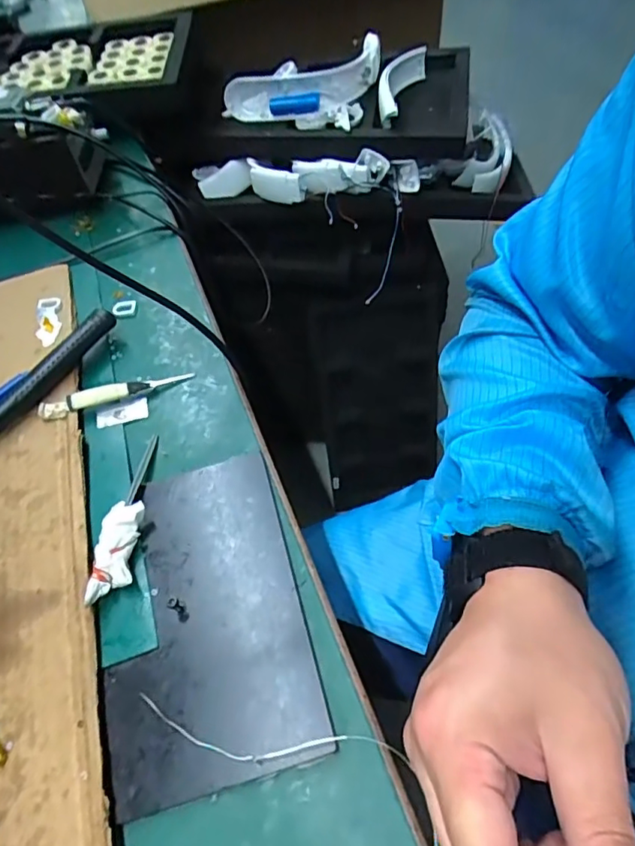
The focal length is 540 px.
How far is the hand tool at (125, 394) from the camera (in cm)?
42.6
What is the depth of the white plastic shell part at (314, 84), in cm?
71.5
